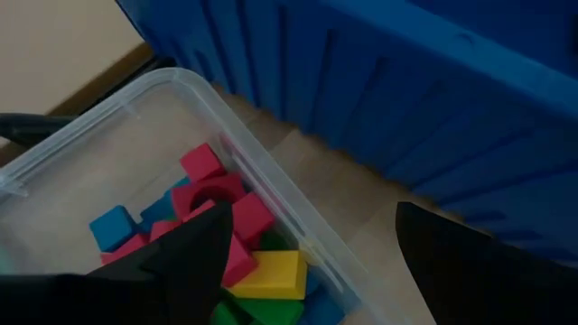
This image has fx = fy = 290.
Suppose you trimmed away the left half of the picture. Would most of the red plastic block @ (x=201, y=163) remain? Answer: no
Which direction, left or right, do you sweep the red plastic block @ (x=201, y=163) to get it closer to the gripper, as the camera sees it? Answer: right
If your eyes travel up the frame, which of the yellow brick @ (x=275, y=281) or the red plastic block @ (x=201, y=163) is the final one they meet? Answer: the red plastic block
